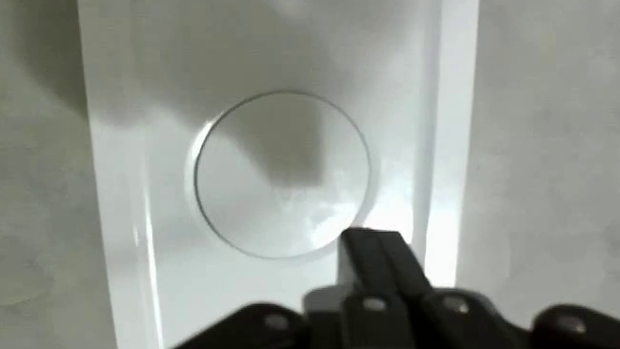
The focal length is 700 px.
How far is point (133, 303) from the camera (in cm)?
21.2
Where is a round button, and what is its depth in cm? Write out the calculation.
Pixel: (283, 161)
Opposite edges: (195, 175), (369, 175)
Apparent size = 369 - 195 = 174 px
Actual size ≈ 5.1 cm
Depth = focal length × actual size / apparent size = 700 × 5.1 / 174 = 20.5 cm
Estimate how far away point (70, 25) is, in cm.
33.9
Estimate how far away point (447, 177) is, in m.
0.21
